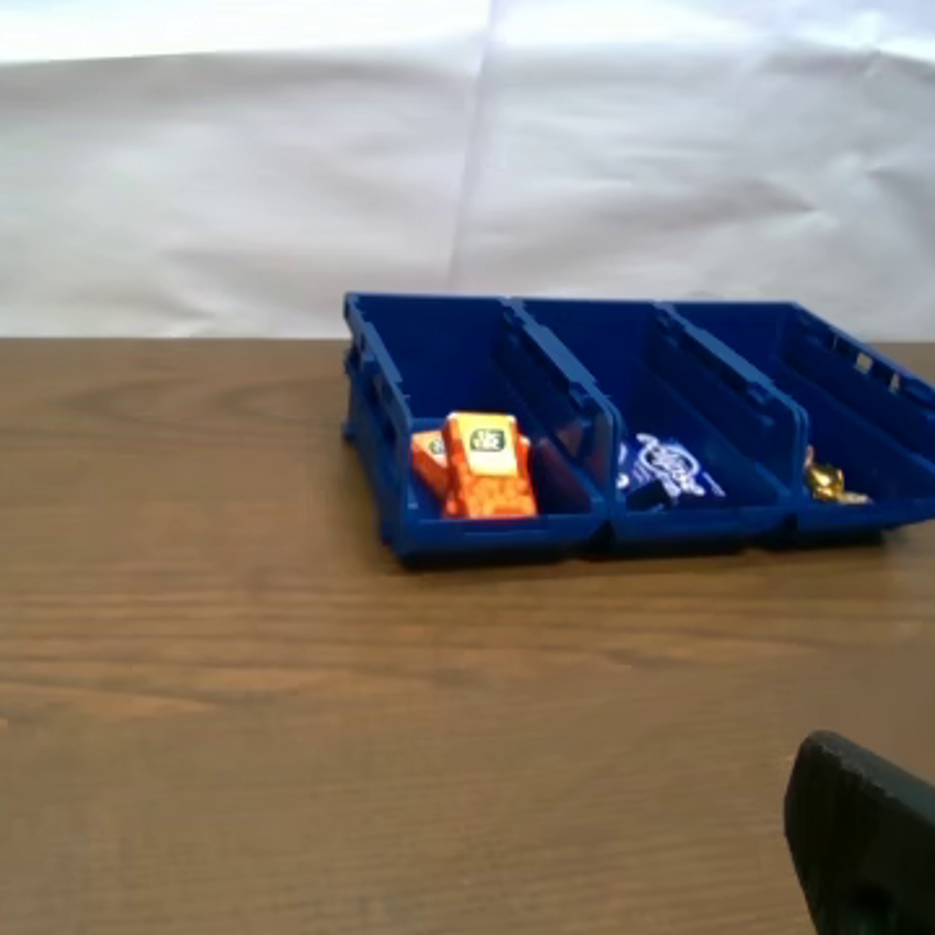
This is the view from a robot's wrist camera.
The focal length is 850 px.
Does reaching the orange box at [489, 450] mean moving the hand left or right? Format: JSON Answer: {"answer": "right"}
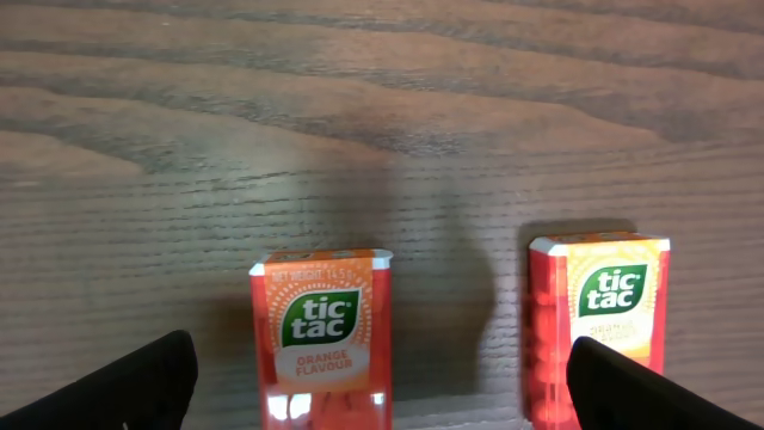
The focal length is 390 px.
Does reaching the orange box at [319, 288] mean moving the hand left or right? Format: JSON Answer: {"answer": "left"}
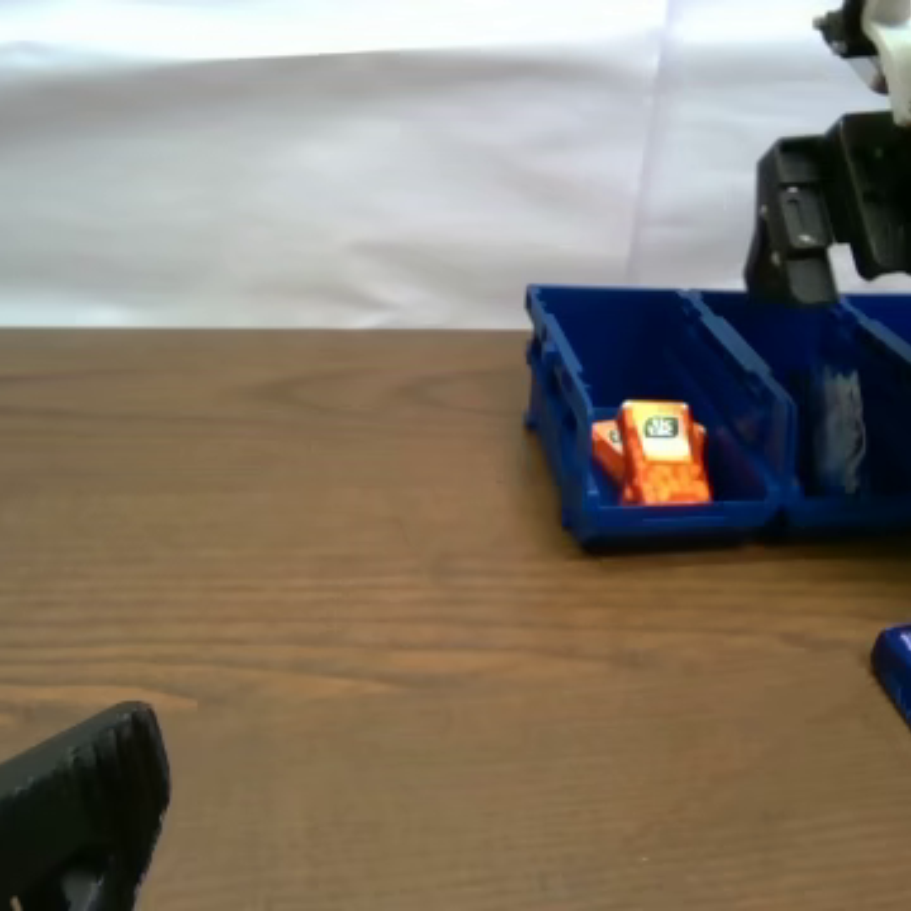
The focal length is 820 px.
Does reaching the orange box at [666, 477] mean moving the hand left or right? Format: JSON Answer: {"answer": "right"}
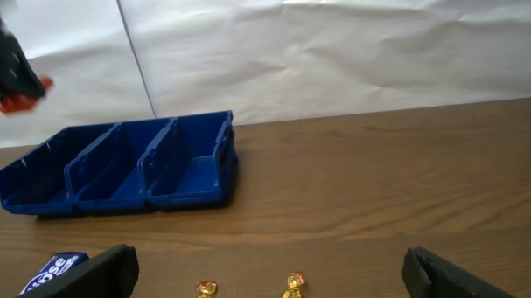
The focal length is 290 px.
Does reaching the blue rectangular mint pack mean moving the hand left or right? Format: JSON Answer: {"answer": "left"}
